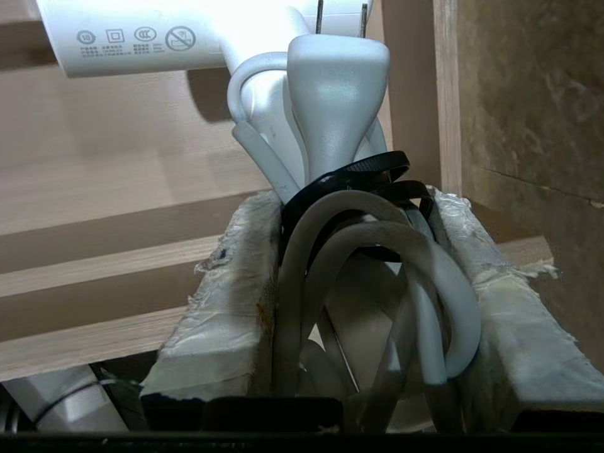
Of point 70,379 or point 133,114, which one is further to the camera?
point 70,379

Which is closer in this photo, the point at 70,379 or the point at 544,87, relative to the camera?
the point at 544,87

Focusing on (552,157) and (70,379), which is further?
(70,379)

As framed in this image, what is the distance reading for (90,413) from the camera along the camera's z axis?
0.521m

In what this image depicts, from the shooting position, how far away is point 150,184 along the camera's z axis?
0.383 m

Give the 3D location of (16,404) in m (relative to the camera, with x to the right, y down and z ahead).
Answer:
(-0.329, 0.206, 0.476)

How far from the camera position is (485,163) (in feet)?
1.450

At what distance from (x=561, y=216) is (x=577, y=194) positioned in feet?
0.101

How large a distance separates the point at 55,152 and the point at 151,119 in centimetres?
8.9

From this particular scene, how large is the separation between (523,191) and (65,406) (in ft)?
1.903

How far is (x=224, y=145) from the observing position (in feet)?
1.258

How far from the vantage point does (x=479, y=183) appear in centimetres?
46.4

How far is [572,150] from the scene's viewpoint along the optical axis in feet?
1.028

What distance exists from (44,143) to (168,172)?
0.106 meters

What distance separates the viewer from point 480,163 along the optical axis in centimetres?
45.0

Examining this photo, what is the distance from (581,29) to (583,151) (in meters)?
0.090

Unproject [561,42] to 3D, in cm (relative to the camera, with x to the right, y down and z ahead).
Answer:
(20.1, -14.3, 29.7)

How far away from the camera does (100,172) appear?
1.231 ft

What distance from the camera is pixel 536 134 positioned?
0.350m

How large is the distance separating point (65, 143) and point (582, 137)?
43.3cm

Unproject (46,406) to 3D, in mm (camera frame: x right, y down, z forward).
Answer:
(-301, 213, 486)
